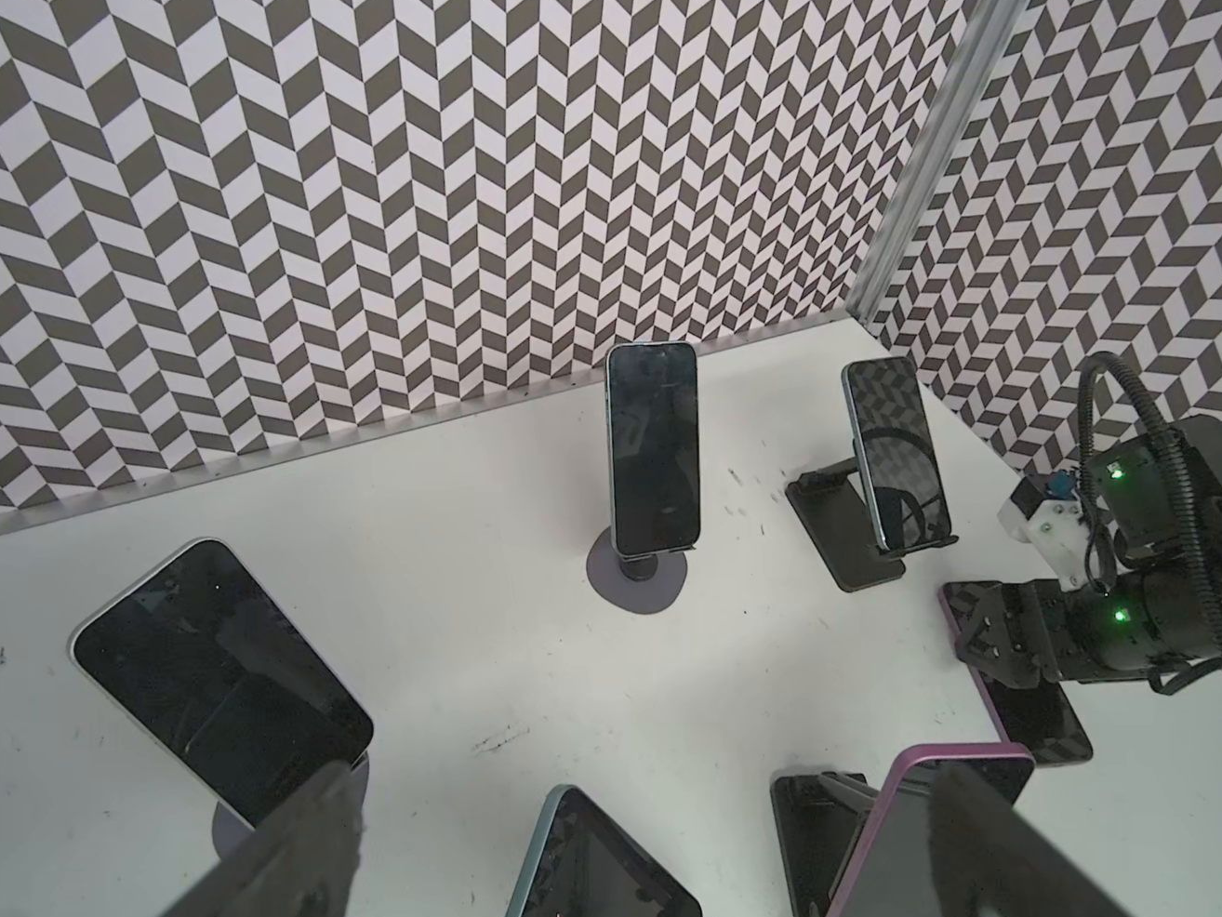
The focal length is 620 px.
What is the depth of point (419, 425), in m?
0.592
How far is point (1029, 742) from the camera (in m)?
0.478
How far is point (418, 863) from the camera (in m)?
0.372
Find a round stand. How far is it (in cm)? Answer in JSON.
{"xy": [641, 583], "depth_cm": 51.8}
